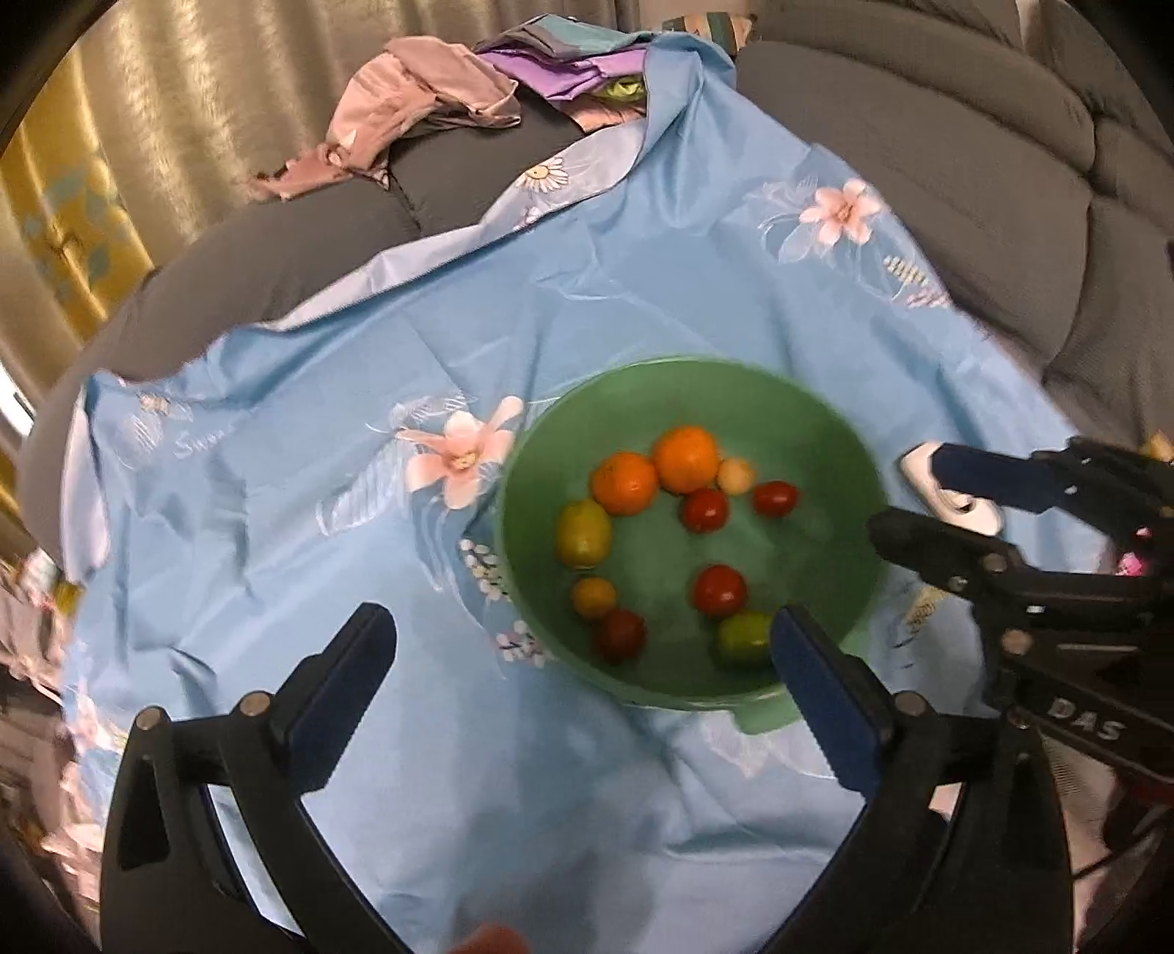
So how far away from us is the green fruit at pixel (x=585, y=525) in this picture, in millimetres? 264
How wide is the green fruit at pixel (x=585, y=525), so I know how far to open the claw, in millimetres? 34
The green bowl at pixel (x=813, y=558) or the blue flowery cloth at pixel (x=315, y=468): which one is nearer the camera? green bowl
